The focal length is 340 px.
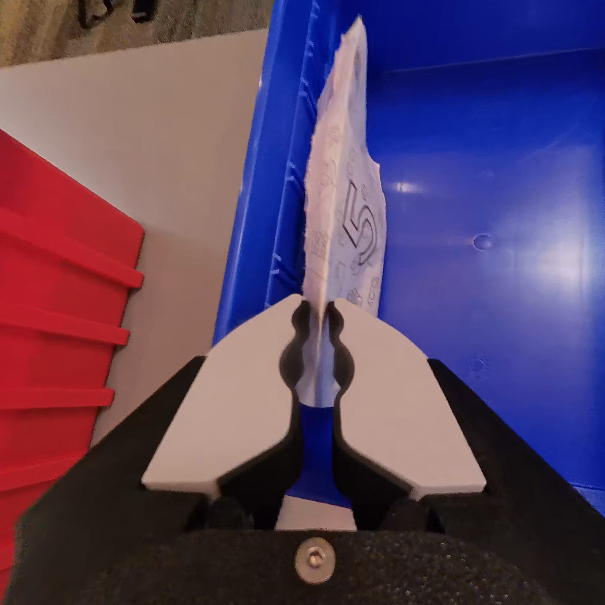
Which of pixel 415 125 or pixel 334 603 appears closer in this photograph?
pixel 334 603

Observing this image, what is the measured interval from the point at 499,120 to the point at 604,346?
0.153m

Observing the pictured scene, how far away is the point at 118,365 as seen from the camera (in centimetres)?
18.7

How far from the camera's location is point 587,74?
0.213 metres

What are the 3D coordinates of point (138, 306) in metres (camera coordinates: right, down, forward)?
(-0.090, 0.004, 0.194)

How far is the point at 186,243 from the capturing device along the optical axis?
198 mm

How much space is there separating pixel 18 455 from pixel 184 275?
0.106 meters

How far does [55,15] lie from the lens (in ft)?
5.682

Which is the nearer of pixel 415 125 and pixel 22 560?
pixel 22 560

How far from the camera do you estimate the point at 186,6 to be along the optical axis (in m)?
1.483

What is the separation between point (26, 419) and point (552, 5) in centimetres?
34.4

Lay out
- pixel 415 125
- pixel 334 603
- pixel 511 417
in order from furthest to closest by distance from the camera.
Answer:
pixel 415 125 > pixel 511 417 > pixel 334 603

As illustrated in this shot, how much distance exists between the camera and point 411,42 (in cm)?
23.3

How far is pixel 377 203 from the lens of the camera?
0.170 meters

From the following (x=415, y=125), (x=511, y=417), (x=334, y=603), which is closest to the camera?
(x=334, y=603)

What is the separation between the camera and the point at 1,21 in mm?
1851

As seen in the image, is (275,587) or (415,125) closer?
(275,587)

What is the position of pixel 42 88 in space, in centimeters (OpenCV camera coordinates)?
(-18.4, -15.0, 26.7)

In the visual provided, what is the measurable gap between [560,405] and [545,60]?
218 millimetres

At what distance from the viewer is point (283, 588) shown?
0.043 metres

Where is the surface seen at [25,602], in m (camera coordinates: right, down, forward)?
(-0.039, 0.042, 0.047)

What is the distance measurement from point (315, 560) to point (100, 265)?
16.6cm

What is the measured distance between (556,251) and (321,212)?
0.151 metres
